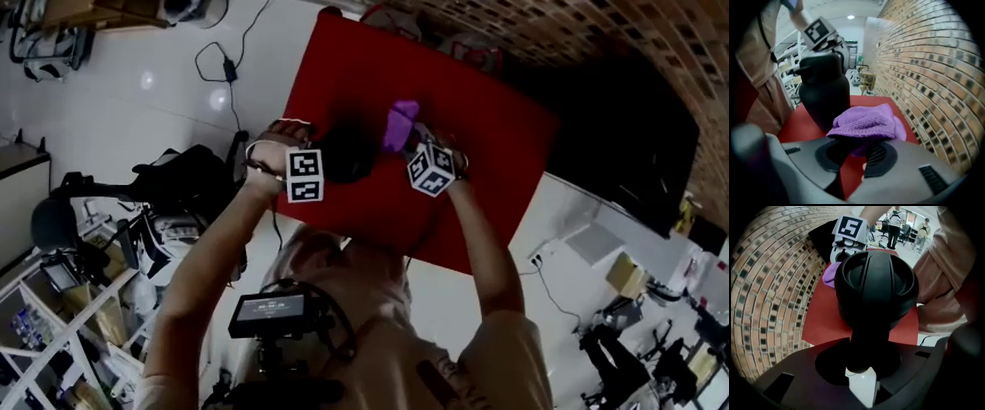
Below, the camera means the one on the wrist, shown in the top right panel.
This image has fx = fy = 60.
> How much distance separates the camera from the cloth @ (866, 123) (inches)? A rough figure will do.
3 in
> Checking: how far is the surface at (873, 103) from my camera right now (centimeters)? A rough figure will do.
34 cm
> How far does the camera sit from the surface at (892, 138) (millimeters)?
66 mm
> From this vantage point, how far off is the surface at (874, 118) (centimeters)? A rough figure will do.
8 cm
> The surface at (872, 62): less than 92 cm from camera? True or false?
false
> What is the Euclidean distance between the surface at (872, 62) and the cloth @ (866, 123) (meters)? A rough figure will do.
2.03 m
